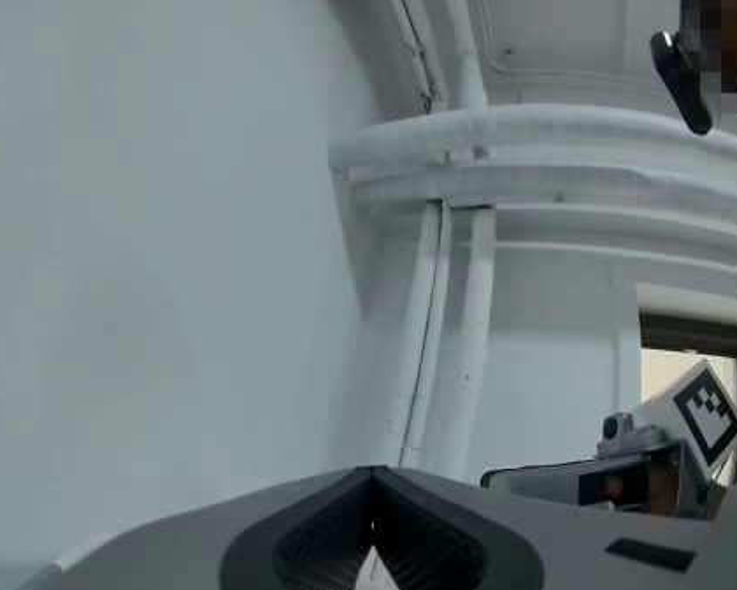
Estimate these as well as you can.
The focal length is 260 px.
Distance from camera: which is greater, pixel (x=281, y=318) or pixel (x=443, y=392)? Answer: pixel (x=443, y=392)
Pixel (x=283, y=218) or pixel (x=462, y=266), farther from camera? Answer: pixel (x=462, y=266)
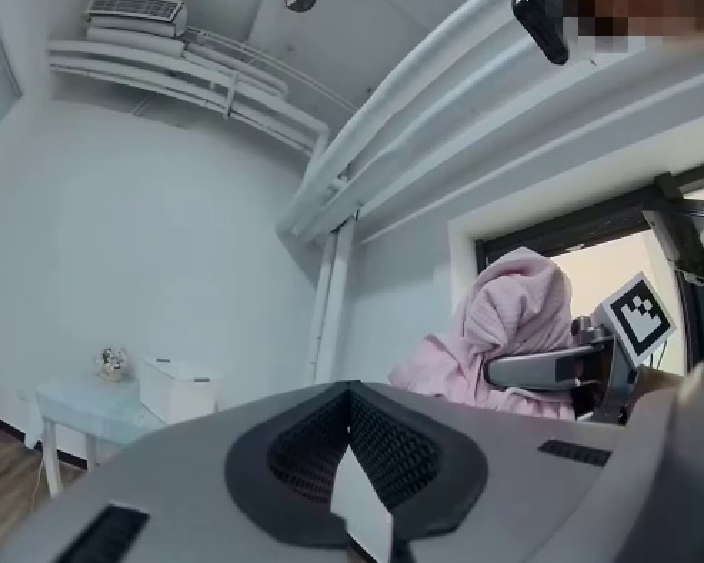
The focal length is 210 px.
Distance from camera: which is greater, pixel (x=427, y=180) or pixel (x=209, y=346)? Answer: pixel (x=209, y=346)
Pixel (x=409, y=185) or pixel (x=529, y=146), farther from camera? Answer: pixel (x=409, y=185)
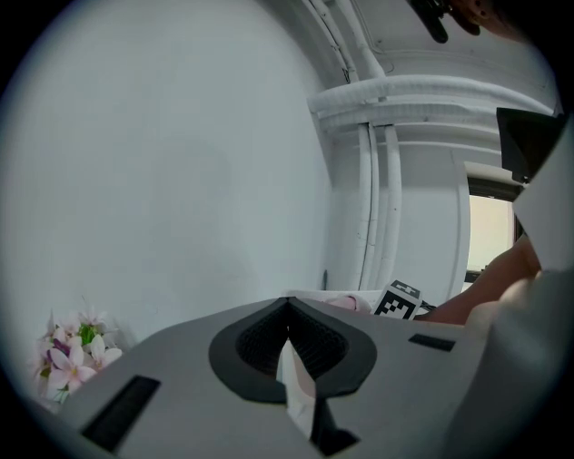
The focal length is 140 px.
Distance from camera: which is greater, pixel (x=220, y=114) or pixel (x=344, y=108)? Answer: pixel (x=344, y=108)
Pixel (x=214, y=112) or pixel (x=312, y=216), farther from camera? Answer: pixel (x=312, y=216)
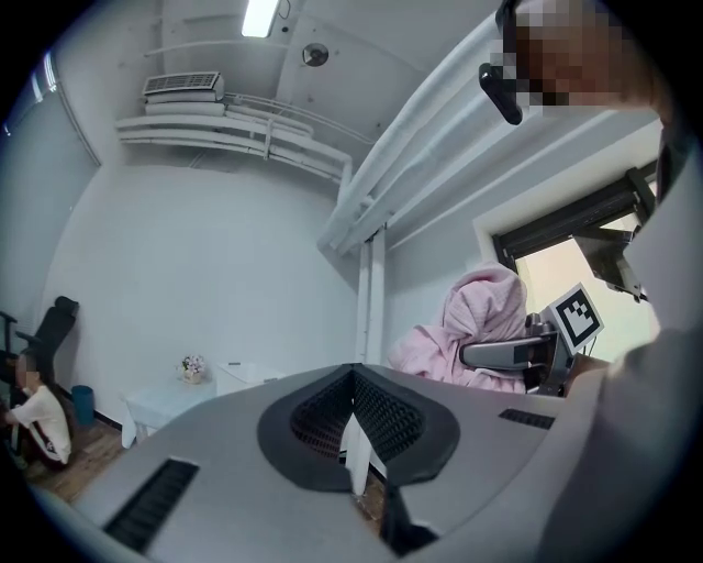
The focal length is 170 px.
Distance from camera: which is greater, pixel (x=388, y=218) or pixel (x=341, y=166)? Answer: pixel (x=341, y=166)
Pixel (x=380, y=332) or pixel (x=385, y=228), farther from camera? Answer: pixel (x=385, y=228)
